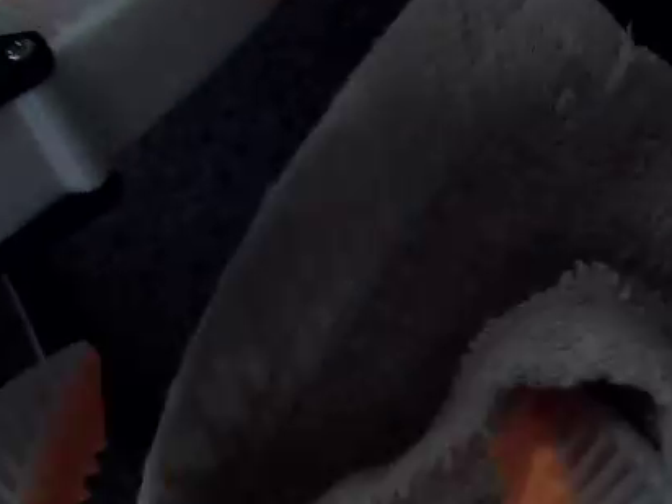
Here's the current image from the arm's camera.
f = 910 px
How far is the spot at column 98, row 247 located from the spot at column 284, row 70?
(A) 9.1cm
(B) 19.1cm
A
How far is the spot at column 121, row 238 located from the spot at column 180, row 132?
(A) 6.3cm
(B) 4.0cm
B
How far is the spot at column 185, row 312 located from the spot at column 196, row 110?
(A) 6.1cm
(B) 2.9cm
A
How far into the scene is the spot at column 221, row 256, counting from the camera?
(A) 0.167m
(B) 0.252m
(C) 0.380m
B
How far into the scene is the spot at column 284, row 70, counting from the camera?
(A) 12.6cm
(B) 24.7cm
B
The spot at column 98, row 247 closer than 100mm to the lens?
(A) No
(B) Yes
A
